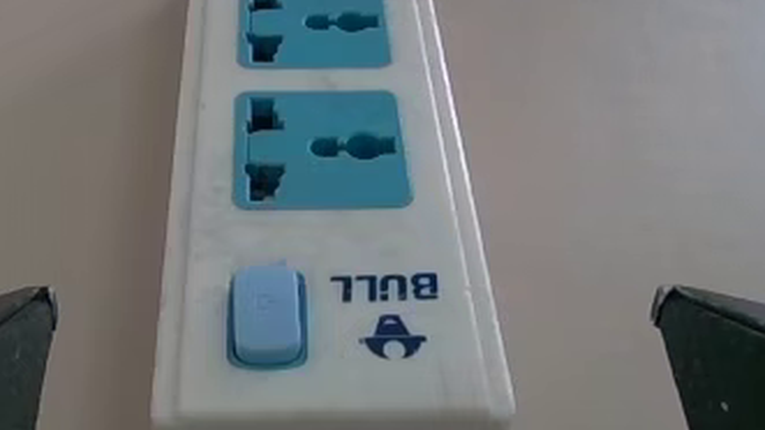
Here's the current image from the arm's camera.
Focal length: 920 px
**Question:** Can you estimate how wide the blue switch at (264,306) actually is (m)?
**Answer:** 0.012

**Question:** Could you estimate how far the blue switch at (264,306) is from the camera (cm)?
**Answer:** 14.5

